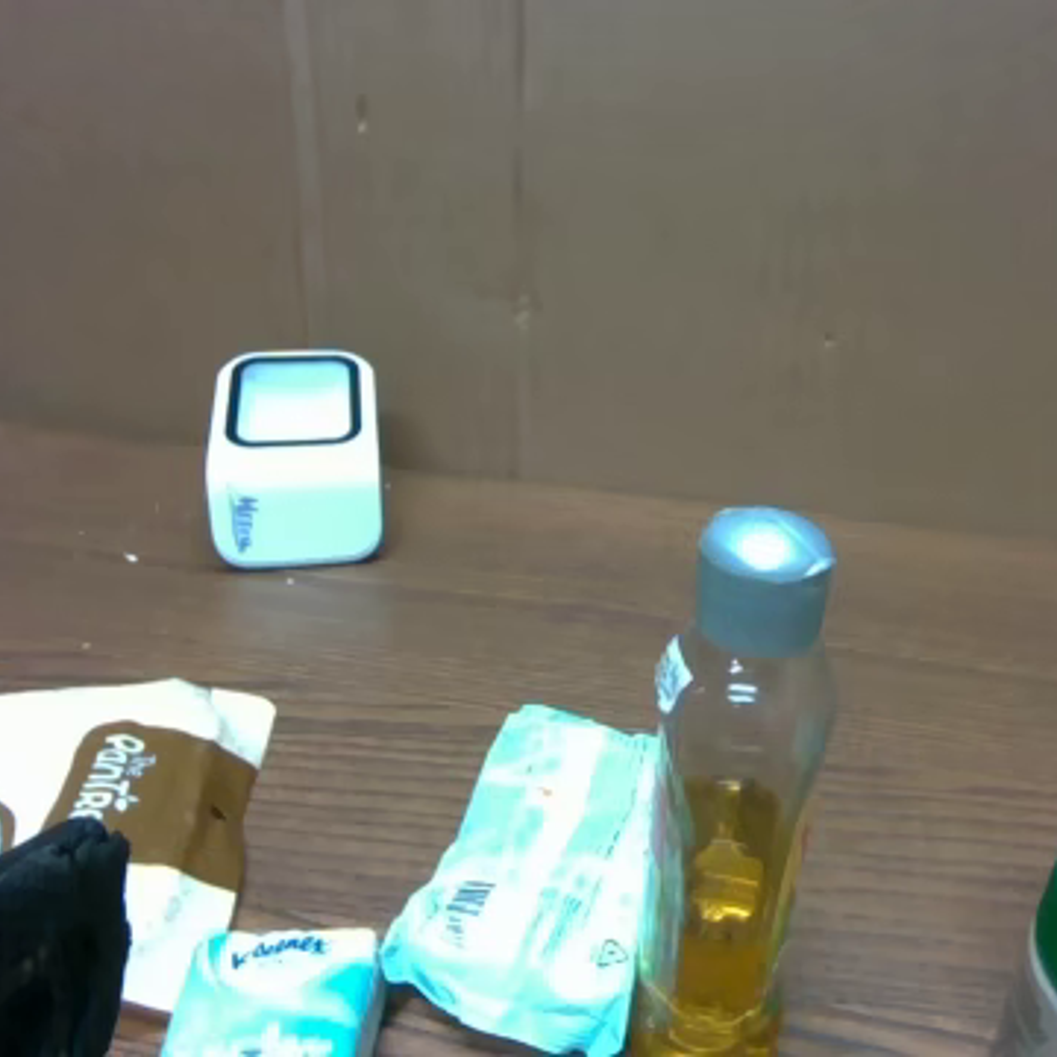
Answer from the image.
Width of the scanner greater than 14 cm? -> no
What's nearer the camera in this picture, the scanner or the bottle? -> the bottle
